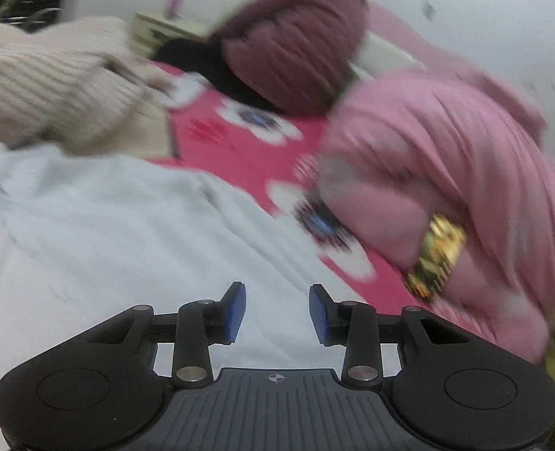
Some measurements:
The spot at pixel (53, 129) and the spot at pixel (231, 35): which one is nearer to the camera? the spot at pixel (53, 129)
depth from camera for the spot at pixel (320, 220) Estimated at 0.513 metres.
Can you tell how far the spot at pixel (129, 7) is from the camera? It's about 1.136 metres away.
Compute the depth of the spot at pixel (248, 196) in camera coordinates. Roughly 0.403 metres.
